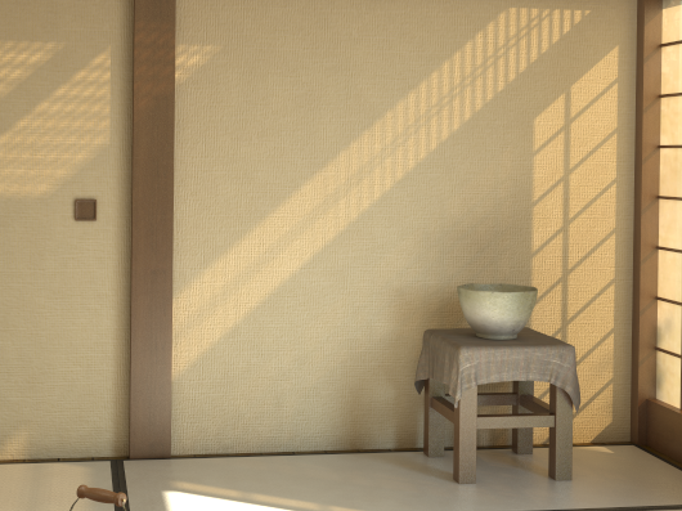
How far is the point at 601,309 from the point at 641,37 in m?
1.36

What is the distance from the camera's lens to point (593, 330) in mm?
5828

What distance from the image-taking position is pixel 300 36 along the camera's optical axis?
5.37 metres

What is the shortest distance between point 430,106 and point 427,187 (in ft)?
1.29

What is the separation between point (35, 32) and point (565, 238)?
2755 millimetres

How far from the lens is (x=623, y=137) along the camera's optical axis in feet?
19.0

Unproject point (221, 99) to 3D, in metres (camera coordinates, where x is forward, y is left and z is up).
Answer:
(5.31, 0.56, 0.73)

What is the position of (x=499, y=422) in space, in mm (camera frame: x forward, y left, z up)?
(5072, -684, -720)

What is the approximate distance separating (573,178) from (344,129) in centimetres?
119

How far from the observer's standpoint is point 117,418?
5.34 meters

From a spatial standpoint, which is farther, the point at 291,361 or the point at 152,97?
the point at 291,361

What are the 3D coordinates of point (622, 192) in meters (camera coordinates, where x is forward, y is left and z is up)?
(5.80, -1.40, 0.32)

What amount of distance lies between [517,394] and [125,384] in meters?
1.85

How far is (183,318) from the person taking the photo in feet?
17.6

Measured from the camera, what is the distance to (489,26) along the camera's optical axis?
557cm

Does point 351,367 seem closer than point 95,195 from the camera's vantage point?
No

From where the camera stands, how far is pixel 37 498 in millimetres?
4646

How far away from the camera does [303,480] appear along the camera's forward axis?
16.5ft

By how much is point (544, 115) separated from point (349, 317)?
4.56 ft

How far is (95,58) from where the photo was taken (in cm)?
517

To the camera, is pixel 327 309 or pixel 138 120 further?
pixel 327 309
